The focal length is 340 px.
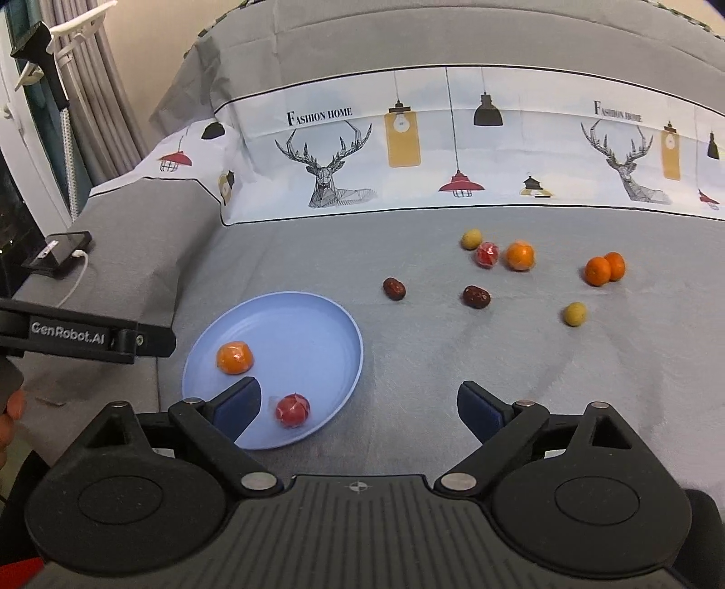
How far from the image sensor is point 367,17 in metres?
0.462

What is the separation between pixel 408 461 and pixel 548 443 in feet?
0.665

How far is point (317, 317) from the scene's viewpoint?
1.247 feet

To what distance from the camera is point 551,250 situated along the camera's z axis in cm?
41.1

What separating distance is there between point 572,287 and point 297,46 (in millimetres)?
627

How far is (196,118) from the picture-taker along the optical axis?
672 mm

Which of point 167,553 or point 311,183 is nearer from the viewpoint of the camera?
point 167,553

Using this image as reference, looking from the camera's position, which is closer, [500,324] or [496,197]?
[500,324]

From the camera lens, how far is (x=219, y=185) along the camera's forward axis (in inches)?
21.30

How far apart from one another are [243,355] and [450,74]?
57.8 cm

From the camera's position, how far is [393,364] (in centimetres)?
33.3

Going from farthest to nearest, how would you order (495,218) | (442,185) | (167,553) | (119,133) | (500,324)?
1. (119,133)
2. (442,185)
3. (495,218)
4. (500,324)
5. (167,553)

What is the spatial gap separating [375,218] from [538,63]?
0.447m

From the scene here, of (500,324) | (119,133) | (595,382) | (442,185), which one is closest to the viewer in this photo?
(595,382)

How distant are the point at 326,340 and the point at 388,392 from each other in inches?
3.55

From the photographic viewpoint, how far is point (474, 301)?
1.189 ft

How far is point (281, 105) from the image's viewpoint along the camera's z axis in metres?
0.570

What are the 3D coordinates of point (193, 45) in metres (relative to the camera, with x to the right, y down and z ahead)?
(-0.383, -0.592, 0.537)

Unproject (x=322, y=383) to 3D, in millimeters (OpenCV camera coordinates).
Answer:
(-37, 77, 323)

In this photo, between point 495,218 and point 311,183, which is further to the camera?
point 311,183

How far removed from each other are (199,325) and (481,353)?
1.151 feet

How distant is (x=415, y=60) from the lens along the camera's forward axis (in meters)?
0.499

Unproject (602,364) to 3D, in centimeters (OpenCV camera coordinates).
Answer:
(24.6, 6.1, 27.8)
